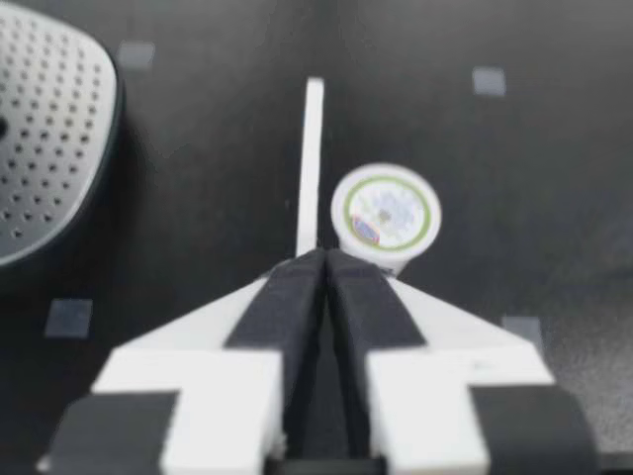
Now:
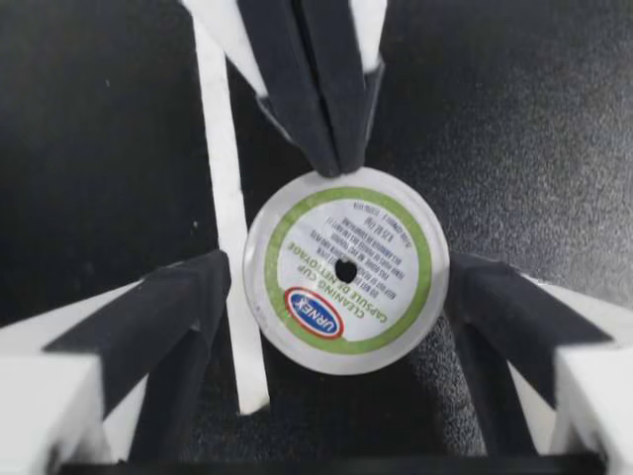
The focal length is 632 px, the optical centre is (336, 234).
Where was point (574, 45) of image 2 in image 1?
[507, 156]
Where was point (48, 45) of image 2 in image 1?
[224, 98]
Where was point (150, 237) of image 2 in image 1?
[260, 200]
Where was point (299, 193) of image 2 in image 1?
[363, 167]
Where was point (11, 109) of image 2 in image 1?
[195, 123]
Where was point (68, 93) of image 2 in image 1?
[229, 122]
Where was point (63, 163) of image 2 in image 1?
[218, 155]
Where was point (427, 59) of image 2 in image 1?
[429, 147]
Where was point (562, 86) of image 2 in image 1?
[499, 174]
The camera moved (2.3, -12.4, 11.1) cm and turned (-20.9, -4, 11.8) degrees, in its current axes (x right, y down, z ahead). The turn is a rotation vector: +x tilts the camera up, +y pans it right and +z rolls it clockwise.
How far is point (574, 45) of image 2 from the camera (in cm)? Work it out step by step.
Same point in image 1: (507, 156)
Lens distortion: small
Corrected for the turn = (507, 156) rotated by (20.9, 4, -11.8) degrees = (533, -151)
Disparity in y = -151 - 45 = -196 px
Pixels from centre = -151 - 234 = -385 px
Depth = (focal length * move down - pixels from centre * move ahead) / disparity = (632 * (-12.4) - (-385) * 11.1) / (-196) = (-7836.8 - (-4273.5)) / (-196) = -3563.3 / (-196) = 18.2 cm
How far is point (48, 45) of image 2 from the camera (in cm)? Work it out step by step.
Same point in image 1: (224, 98)
Lens distortion: small
Corrected for the turn = (224, 98) rotated by (20.9, 4, -11.8) degrees = (200, -144)
Disparity in y = -144 - 45 = -189 px
Pixels from centre = -144 - 234 = -378 px
Depth = (focal length * move down - pixels from centre * move ahead) / disparity = (632 * (-12.4) - (-378) * 11.1) / (-189) = (-7836.8 - (-4195.8)) / (-189) = -3641 / (-189) = 19.3 cm
